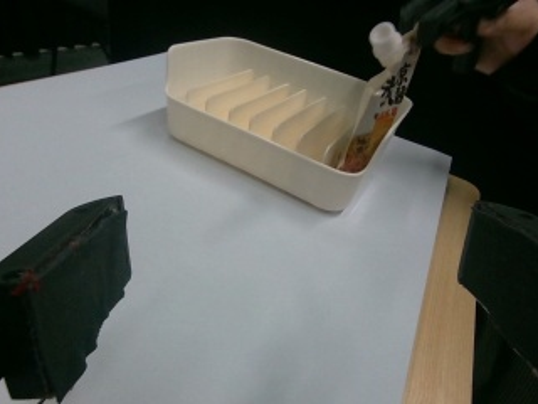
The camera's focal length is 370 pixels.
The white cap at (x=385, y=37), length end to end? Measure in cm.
3.4 cm

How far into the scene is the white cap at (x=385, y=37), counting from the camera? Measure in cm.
29.0 cm

